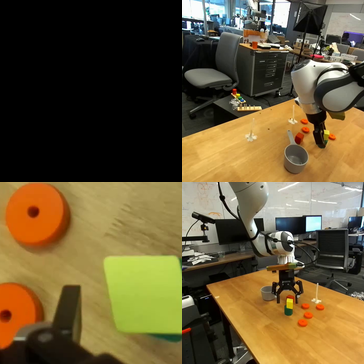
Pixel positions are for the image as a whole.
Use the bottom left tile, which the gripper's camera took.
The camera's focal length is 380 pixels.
### What's the z-distance of point x=107, y=330 from the camera? Use a full sentence.
The distance between the camera and point x=107, y=330 comes out to 21.4 cm.

### How far are point x=171, y=277 and point x=98, y=288 from each other? Answer in a sentence.
Taking depth into account, point x=171, y=277 and point x=98, y=288 are 7.0 cm apart.

### Point x=155, y=198 or point x=171, y=277, which one's closer? Answer in a sentence.
In this photo, of point x=171, y=277 and point x=155, y=198, the one closer to the camera is point x=171, y=277.

### Which one's nearer, point x=98, y=288 or point x=8, y=357? Answer in a sentence.
Of point x=98, y=288 and point x=8, y=357, the lower depth value goes to point x=8, y=357.

